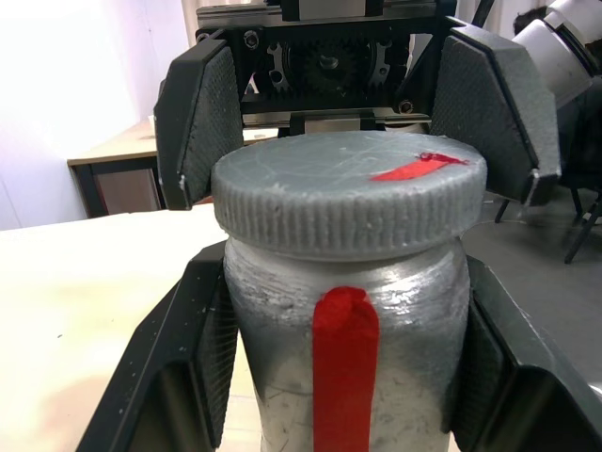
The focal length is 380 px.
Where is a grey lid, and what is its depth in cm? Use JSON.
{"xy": [302, 197], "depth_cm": 5.4}
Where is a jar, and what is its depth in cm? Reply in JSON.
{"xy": [360, 211], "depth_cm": 5.3}
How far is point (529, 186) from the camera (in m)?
0.062
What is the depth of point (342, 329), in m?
0.057
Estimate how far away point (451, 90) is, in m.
0.088
